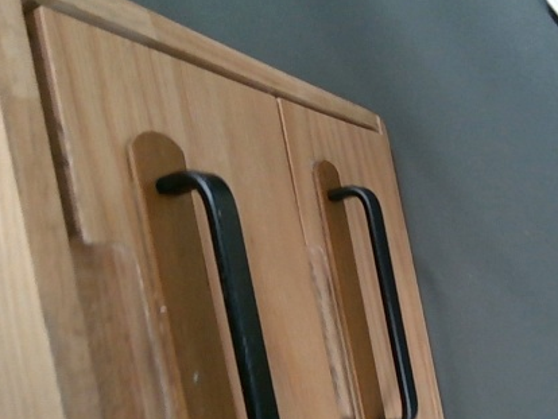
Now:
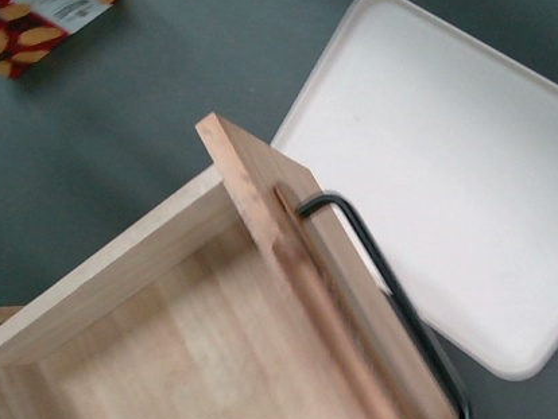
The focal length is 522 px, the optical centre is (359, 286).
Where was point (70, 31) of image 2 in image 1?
out of view
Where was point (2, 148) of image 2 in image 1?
out of view
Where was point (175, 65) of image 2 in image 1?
out of view
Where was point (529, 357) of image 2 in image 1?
out of view
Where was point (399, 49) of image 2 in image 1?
out of view
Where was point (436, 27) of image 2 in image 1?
out of view
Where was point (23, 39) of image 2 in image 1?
out of view
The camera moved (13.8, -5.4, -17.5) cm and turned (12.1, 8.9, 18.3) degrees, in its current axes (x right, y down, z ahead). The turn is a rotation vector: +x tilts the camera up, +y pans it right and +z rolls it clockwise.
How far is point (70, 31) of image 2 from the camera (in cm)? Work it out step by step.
Same point in image 1: out of view, so can't triangulate
Depth by eye ≈ 67.9 cm
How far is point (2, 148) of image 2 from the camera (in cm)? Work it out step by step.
Same point in image 1: out of view, so can't triangulate
Depth by eye ≈ 72.9 cm
